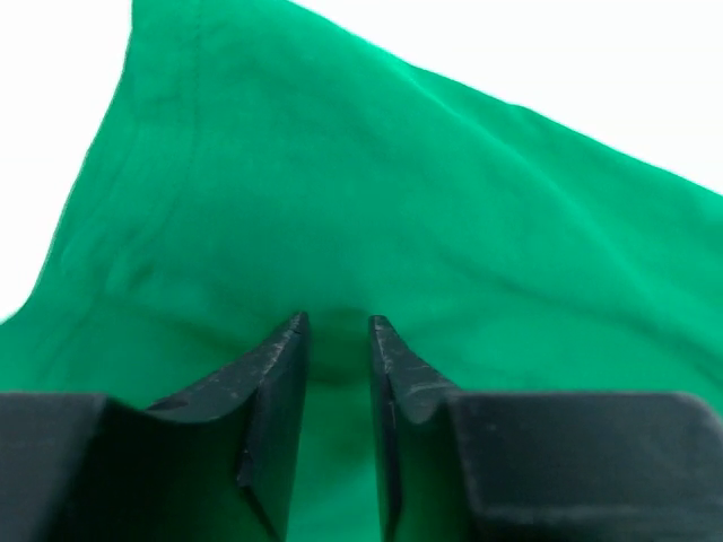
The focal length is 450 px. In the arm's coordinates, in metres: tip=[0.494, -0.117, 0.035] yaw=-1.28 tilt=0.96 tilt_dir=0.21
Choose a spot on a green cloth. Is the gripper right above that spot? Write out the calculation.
Green cloth: pixel (277, 169)
Spot straight below the gripper: (334, 323)
Gap right in the picture: about -0.021 m
Gap up in the picture: about 0.054 m
Picture right, in the arm's axes = (cos(yaw), sin(yaw)) = (cos(-1.28), sin(-1.28)) = (0.287, -0.958)
Picture up, in the arm's axes = (-sin(yaw), cos(yaw)) = (0.958, 0.287)
Move = gap right * picture right + gap up * picture up = -0.021 * (0.287, -0.958) + 0.054 * (0.958, 0.287) = (0.046, 0.036) m
Goal = tip + move = (0.494, -0.117) + (0.046, 0.036) = (0.540, -0.081) m
Length of the move = sqrt(0.046^2 + 0.036^2) = 0.058 m
Lined up (within 0.02 m)? 0.058 >= 0.02, so no
